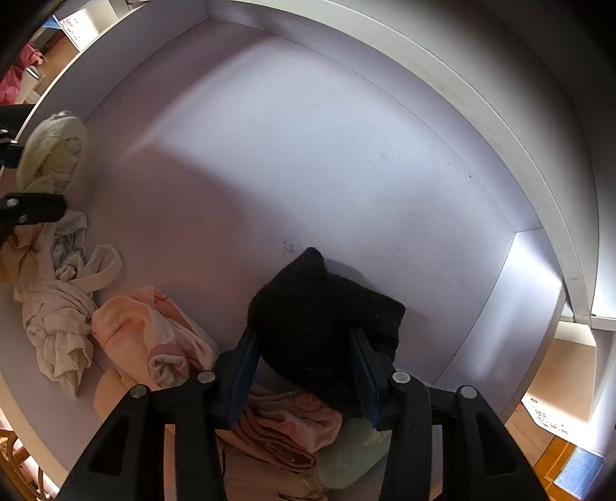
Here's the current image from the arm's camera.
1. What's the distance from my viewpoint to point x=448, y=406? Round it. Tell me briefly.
Seen from the camera, point x=448, y=406 lies at a depth of 6 cm.
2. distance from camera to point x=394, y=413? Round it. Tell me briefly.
Measured from the camera, point x=394, y=413 is 6 cm away.
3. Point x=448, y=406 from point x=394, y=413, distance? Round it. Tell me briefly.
A string stretched from point x=448, y=406 to point x=394, y=413 would measure 2 cm.
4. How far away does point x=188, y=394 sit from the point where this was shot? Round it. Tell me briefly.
Point x=188, y=394 appears at a camera distance of 7 cm.
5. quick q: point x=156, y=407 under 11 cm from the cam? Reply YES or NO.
YES.
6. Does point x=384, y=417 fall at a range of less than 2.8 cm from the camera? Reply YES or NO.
NO.
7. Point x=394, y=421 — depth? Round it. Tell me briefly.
Along the camera's viewing axis, point x=394, y=421 is 6 cm out.
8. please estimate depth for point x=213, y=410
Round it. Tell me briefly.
Measured from the camera, point x=213, y=410 is 6 cm away.
